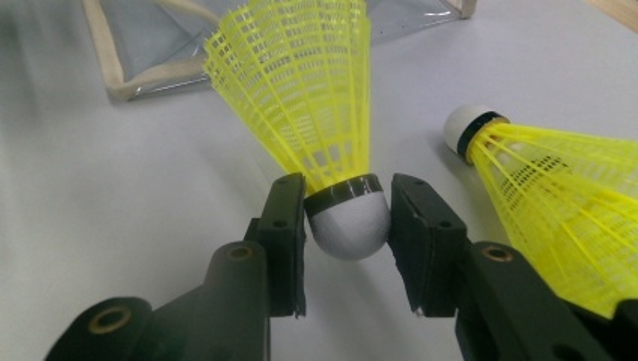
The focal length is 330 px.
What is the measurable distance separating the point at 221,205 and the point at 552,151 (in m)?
0.137

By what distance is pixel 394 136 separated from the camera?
0.177 m

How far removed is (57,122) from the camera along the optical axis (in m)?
0.169

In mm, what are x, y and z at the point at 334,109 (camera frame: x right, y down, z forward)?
(5, -21, 96)

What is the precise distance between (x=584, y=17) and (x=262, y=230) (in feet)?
1.019

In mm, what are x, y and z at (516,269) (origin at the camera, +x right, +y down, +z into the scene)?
(38, 17, 62)

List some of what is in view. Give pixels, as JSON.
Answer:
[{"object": "yellow mesh shuttlecock", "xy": [316, 106]}]

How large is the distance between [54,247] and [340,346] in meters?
0.124

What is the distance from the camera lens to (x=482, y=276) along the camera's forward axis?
0.061 metres

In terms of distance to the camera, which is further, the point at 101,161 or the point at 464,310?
the point at 101,161

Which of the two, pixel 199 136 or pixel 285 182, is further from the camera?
pixel 199 136

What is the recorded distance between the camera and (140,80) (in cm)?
17.4

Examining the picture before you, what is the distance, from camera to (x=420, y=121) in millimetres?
184

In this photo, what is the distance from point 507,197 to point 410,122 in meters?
0.070

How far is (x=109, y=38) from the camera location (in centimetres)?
19.1

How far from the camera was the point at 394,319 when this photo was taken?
0.128 meters

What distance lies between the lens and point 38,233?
0.138 metres
